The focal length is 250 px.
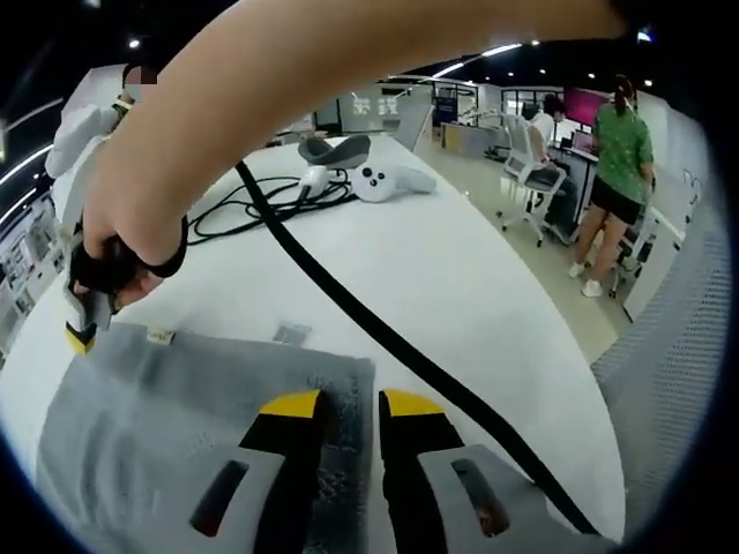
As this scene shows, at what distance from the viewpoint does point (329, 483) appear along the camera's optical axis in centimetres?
8.6

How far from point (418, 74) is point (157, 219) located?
727.3 cm

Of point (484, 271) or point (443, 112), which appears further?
point (443, 112)

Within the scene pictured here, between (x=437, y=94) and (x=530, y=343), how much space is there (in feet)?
22.91

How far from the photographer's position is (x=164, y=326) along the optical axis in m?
0.17

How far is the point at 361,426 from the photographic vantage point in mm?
111

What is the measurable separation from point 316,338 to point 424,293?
0.09 m

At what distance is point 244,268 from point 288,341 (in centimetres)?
11.6

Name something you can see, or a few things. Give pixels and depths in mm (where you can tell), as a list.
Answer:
- black cable [380,336]
- grey towel [173,427]
- white table [462,289]: 191 mm

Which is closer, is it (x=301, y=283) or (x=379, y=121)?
(x=301, y=283)

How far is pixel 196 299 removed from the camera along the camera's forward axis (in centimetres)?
19.7

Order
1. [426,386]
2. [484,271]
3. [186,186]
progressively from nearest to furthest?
[186,186] < [426,386] < [484,271]

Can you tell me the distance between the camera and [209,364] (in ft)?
0.46

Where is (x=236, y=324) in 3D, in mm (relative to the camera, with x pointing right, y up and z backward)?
(-98, -34, -171)

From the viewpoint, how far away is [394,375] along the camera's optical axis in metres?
0.14

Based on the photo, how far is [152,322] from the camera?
171 mm

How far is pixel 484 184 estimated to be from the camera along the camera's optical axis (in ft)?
10.22

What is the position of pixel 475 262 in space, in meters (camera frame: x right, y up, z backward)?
(0.110, 0.018, -0.220)
